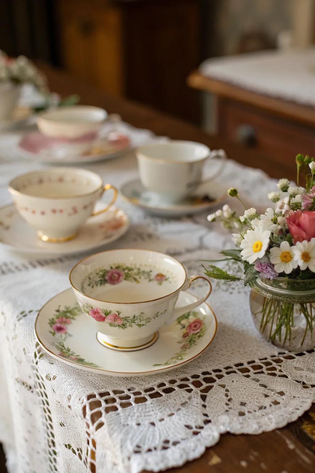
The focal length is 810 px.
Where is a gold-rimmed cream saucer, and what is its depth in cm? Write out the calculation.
Pixel: (105, 360)
Edge pixels: (36, 336), (210, 342)
Apparent span = √((210 − 36)² + (342 − 336)²) = 174 px
Actual span ≈ 14.3 cm
Depth = focal length × actual span / apparent span = 810 × 14.3 / 174 = 66.6 cm
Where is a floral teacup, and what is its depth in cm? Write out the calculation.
Pixel: (130, 294)
Edge pixels: (75, 293), (208, 294)
Apparent span = √((208 − 75)² + (294 − 293)²) = 133 px
Actual span ≈ 11.1 cm
Depth = focal length × actual span / apparent span = 810 × 11.1 / 133 = 67.6 cm
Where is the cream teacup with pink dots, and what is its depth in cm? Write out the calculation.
Pixel: (58, 200)
Edge pixels: (15, 204), (116, 195)
Apparent span = √((116 − 15)² + (204 − 195)²) = 101 px
Actual span ≈ 10.4 cm
Depth = focal length × actual span / apparent span = 810 × 10.4 / 101 = 83.4 cm
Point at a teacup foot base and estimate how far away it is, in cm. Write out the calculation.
Pixel: (120, 348)
Edge pixels: (97, 340), (154, 342)
Apparent span = √((154 − 97)² + (342 − 340)²) = 57 px
Actual span ≈ 4.6 cm
Depth = focal length × actual span / apparent span = 810 × 4.6 / 57 = 65.4 cm
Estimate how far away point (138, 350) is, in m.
0.657
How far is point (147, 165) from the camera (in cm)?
90.2
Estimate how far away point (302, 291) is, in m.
0.625
